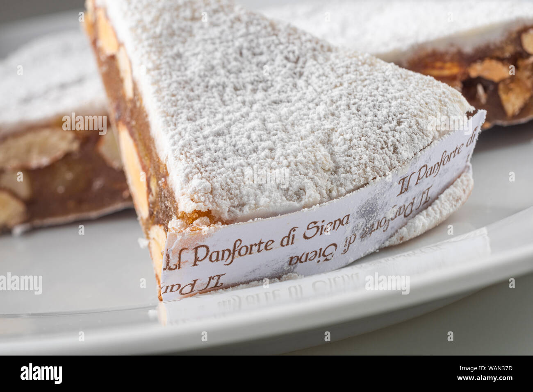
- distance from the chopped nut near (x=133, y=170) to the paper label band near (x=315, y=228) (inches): 2.3
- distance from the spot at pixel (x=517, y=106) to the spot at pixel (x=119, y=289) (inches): 4.1
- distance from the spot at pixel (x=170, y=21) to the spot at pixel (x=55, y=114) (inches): 2.1
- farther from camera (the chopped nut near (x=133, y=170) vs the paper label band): chopped nut
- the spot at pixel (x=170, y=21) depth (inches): 7.3
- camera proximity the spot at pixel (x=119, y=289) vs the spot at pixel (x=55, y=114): spot at pixel (x=119, y=289)
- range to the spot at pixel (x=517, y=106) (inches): 8.0
